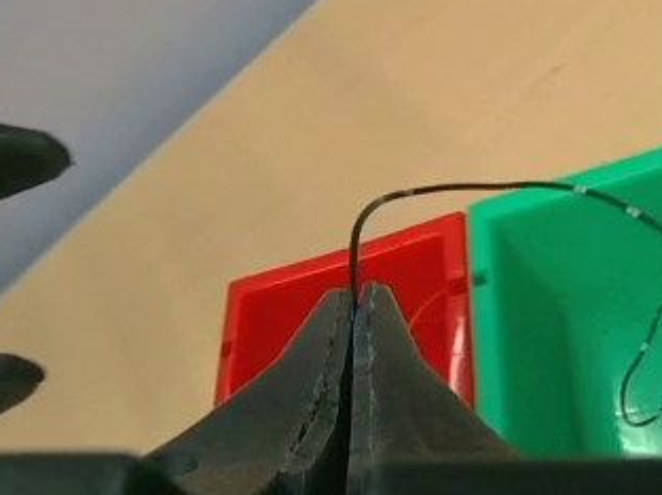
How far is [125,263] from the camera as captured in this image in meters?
0.583

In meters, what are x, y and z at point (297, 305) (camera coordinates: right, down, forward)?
(-0.015, 0.026, 0.385)

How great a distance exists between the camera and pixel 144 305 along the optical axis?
54.7 centimetres

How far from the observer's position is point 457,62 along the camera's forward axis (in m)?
0.492

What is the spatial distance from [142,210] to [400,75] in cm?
21.3

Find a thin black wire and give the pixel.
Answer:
(548,187)

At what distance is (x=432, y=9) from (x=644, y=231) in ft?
0.858

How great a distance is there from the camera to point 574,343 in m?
0.355

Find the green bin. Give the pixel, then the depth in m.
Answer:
[544, 318], 0.341 m

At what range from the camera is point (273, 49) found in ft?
2.004

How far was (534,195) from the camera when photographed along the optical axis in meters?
0.315

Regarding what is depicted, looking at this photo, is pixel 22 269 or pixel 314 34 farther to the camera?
pixel 22 269

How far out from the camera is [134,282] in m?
0.565

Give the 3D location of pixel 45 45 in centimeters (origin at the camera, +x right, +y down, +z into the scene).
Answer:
(-20.7, -14.8, 61.4)

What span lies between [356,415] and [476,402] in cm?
20.8

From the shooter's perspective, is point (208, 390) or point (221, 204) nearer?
point (208, 390)

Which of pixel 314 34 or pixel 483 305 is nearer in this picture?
pixel 483 305

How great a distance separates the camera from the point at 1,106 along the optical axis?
0.628 m

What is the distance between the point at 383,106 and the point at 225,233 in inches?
5.05
